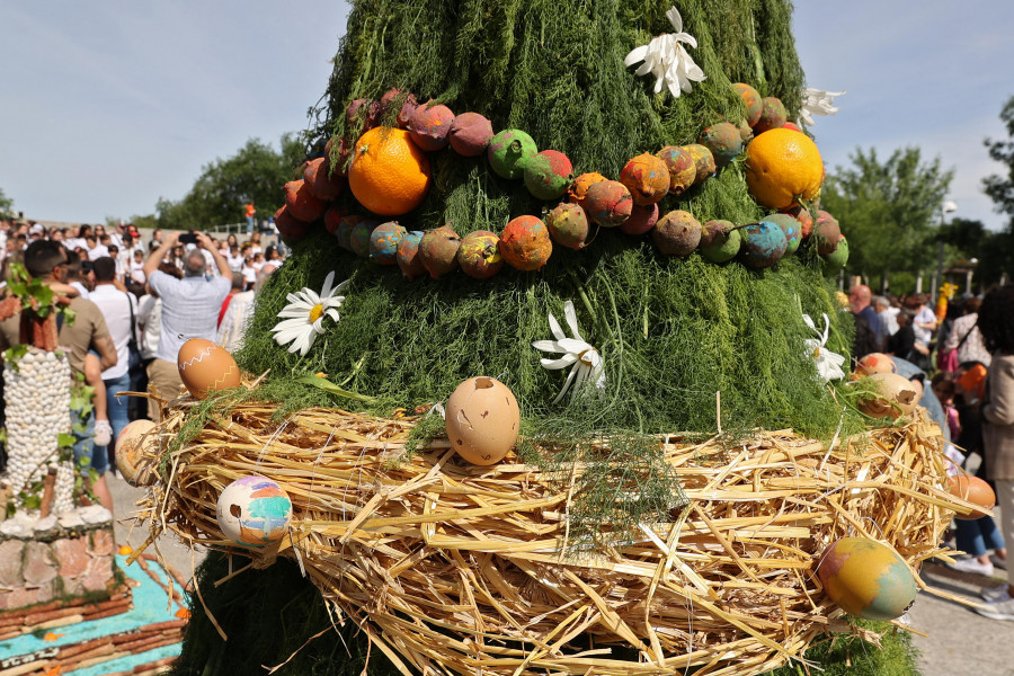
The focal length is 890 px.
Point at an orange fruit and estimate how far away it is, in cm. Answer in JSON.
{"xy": [389, 172], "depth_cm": 66.4}
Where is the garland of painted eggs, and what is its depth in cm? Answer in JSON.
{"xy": [545, 187], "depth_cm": 62.4}
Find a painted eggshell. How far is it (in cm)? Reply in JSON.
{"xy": [866, 579], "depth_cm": 52.4}
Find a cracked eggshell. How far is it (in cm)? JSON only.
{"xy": [482, 420], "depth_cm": 52.2}
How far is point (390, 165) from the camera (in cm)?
66.4
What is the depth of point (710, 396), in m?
0.606
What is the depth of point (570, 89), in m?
0.641
